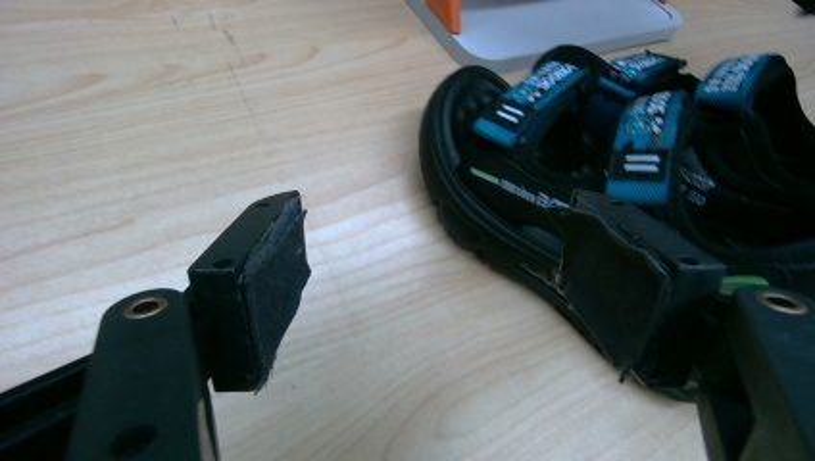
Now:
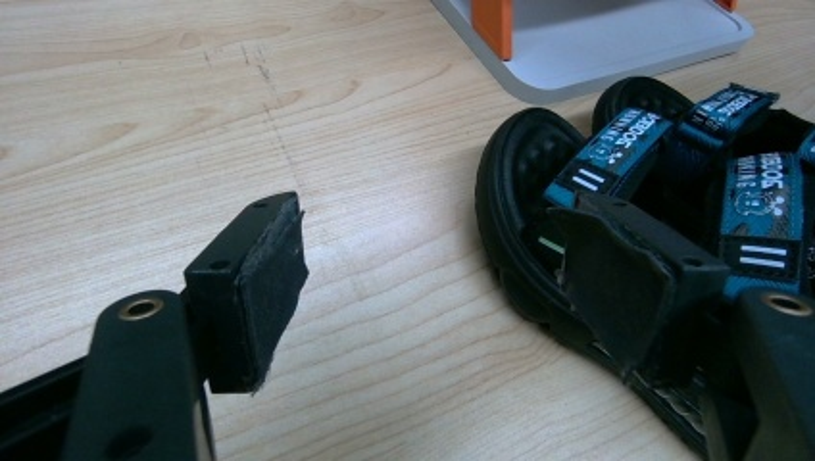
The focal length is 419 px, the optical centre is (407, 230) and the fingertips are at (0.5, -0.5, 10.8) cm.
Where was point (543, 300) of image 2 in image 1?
[476, 227]
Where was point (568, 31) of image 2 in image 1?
[514, 13]
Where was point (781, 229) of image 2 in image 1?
[657, 143]
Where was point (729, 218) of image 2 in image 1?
[620, 136]
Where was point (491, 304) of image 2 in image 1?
[431, 236]
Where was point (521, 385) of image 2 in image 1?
[457, 303]
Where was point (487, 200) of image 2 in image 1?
[428, 145]
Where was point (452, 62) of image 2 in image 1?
[407, 36]
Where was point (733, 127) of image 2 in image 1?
[642, 79]
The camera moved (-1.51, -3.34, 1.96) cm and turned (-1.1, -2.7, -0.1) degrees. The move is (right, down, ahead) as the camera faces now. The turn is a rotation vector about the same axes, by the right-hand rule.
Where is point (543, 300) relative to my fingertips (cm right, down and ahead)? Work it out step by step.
Match in image 1: (476, 227)
Lens distortion: small
With the camera's turn undone = (476, 227) rotated by (1.1, 2.7, 0.1) degrees = (496, 219)
Disparity in y = 219 - 300 = -81 px
Pixels from centre = 219 - 230 = -11 px
Depth = (focal length * move down - pixels from centre * move ahead) / disparity = (419 * (-3.34) - (-11) * 1.96) / (-81) = (-1399.46 - (-21.56)) / (-81) = -1377.9 / (-81) = 17.0 cm
Right of the camera = (x - centre x) * depth / focal length = (543 - 407) * 17.0 / 419 = 5.5 cm
Down from the camera = (y - centre y) * depth / focal length = (300 - 230) * 17.0 / 419 = 2.8 cm
Offset = (right, down, depth) - fingertips = (5.5, 2.8, 17.0) - (0.5, -0.5, 10.8) = (5.0, 3.3, 6.2) cm
Would the fingertips close on that exact spot? no
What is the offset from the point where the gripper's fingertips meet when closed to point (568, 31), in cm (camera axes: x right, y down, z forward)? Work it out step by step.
Match in image 1: (514, 13)
Lens distortion: small
With the camera's turn undone = (514, 13) rotated by (1.1, 2.7, 0.1) degrees = (537, 0)
Disparity in x = 537 - 568 = -31 px
Pixels from centre = 537 - 407 = 130 px
Depth = (focal length * move right - pixels from centre * move ahead) / disparity = (419 * (-1.51) - 130 * 1.96) / (-31) = (-632.69 - 254.8) / (-31) = -887.49 / (-31) = 28.6 cm
Right of the camera = (x - centre x) * depth / focal length = (568 - 407) * 28.6 / 419 = 11.0 cm
Down from the camera = (y - centre y) * depth / focal length = (31 - 230) * 28.6 / 419 = -13.6 cm
Offset = (right, down, depth) - fingertips = (11.0, -13.6, 28.6) - (0.5, -0.5, 10.8) = (10.5, -13.1, 17.8) cm
Would the fingertips close on that exact spot? no
